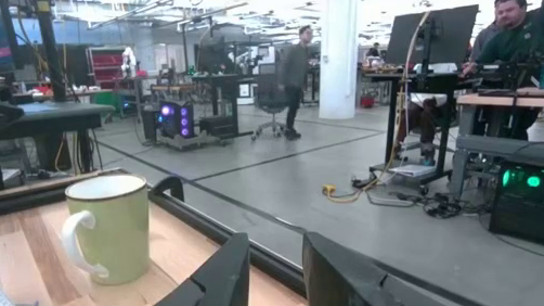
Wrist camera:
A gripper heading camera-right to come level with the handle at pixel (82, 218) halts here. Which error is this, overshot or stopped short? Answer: Overshot
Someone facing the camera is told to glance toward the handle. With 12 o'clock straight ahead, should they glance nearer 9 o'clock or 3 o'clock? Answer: 3 o'clock
